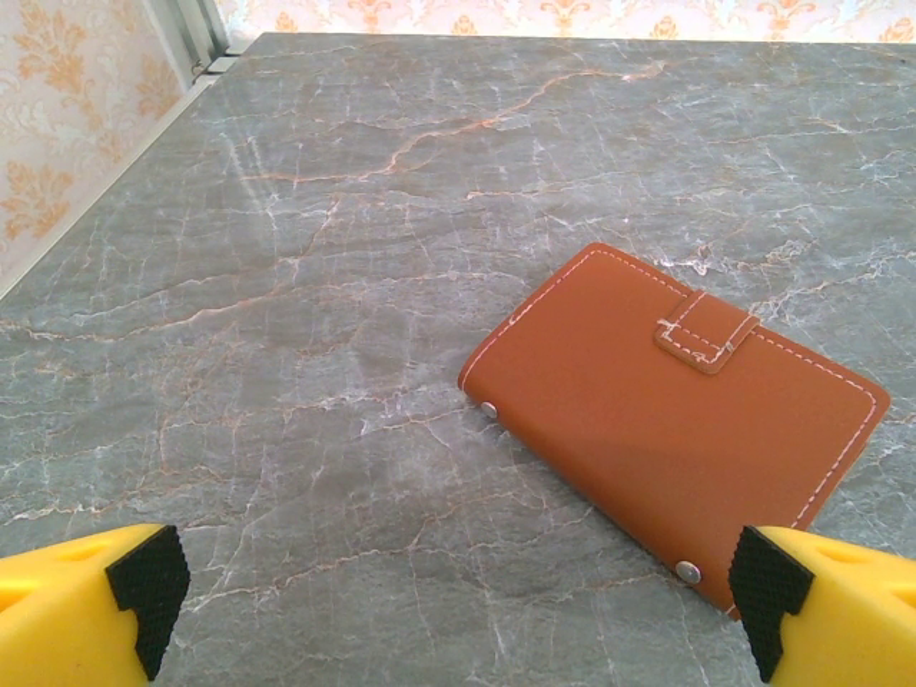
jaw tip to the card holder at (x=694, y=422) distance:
9.9 cm.
